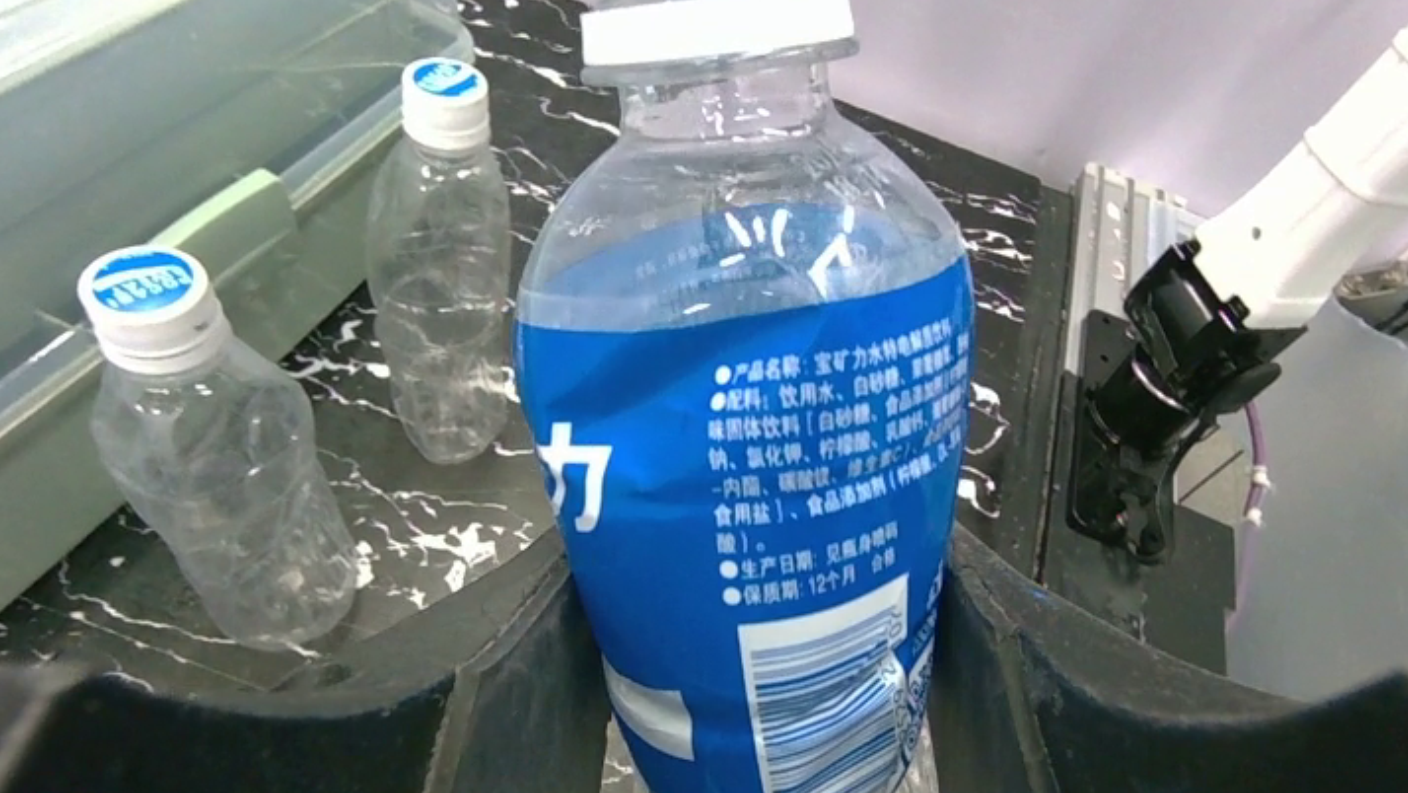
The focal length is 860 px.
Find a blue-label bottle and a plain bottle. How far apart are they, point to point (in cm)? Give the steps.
Blue-label bottle: at (750, 448), depth ≈ 9.0 cm
Plain bottle: at (217, 448), depth ≈ 26.6 cm
Gap across the image ≈ 17.4 cm
Depth gap = 26.6 − 9.0 = 17.6 cm
Distance = √(gap across the image² + depth gap²) = √(17.4² + 17.6²) = 24.7 cm
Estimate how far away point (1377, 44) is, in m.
0.630
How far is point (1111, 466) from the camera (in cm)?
55.7
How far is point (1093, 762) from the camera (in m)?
0.063
